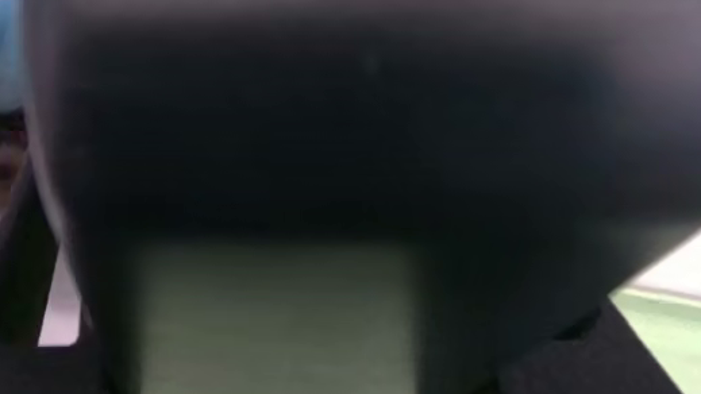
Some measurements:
1. Which is closer to the camera if you compare point [3, 107] and point [632, 34]? Answer in JSON.
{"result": "point [632, 34]"}
2. I want the one farther from the camera, point [657, 313] or point [519, 8]. Answer in JSON.
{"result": "point [657, 313]"}
3. does point [677, 374] exceed 20 cm in distance from the camera
Answer in JSON.
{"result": true}
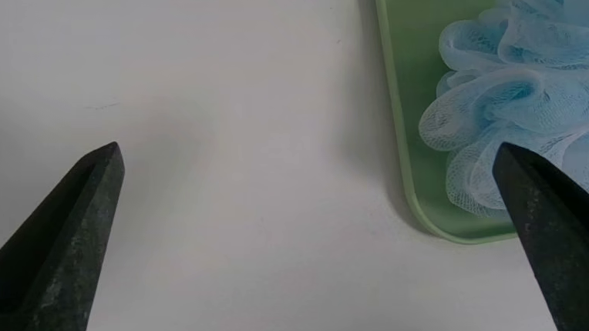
4. Which is closer to the camera if you compare point [567, 245] and point [192, 145]? Answer in JSON.
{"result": "point [567, 245]"}
5. I want the one farther from the camera, point [48, 218] or point [277, 58]. Answer in JSON.
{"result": "point [277, 58]"}
6. does point [385, 35] exceed 60 cm in distance from the camera
Answer in JSON.
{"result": false}
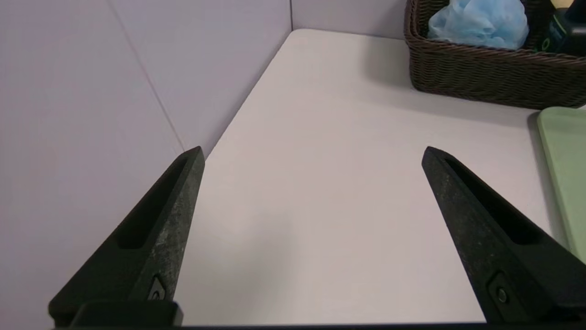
7. Which is closer to the camera if you compare point [322, 240] and point [268, 158]? Answer in JSON.
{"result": "point [322, 240]"}
8. I want the one farther from the camera, point [468, 55] or point [299, 94]. Answer in JSON.
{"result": "point [299, 94]"}
9. does point [122, 73] exceed 18 cm in distance from the camera
Answer in JSON.
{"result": true}
